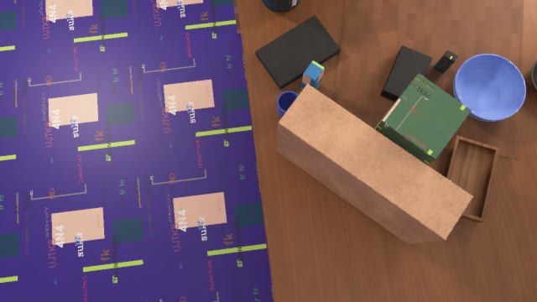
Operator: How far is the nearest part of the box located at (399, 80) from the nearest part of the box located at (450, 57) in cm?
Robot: 1.1
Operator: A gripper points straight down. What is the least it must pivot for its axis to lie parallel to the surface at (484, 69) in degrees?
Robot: 48
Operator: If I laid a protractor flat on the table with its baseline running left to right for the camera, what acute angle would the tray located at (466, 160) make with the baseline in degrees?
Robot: 72
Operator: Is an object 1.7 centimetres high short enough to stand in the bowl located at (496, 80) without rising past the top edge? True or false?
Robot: True.
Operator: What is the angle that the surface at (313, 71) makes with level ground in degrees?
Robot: 0
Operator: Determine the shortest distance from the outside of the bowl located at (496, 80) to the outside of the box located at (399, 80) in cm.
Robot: 4.4
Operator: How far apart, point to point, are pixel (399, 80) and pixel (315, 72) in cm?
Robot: 15.4
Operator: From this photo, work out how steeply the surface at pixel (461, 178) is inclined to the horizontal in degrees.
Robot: 0
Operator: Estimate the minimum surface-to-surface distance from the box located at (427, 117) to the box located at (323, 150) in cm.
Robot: 0.4
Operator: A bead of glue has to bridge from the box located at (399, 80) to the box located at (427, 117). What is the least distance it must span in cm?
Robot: 2.8
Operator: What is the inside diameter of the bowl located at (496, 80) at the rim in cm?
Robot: 11.0
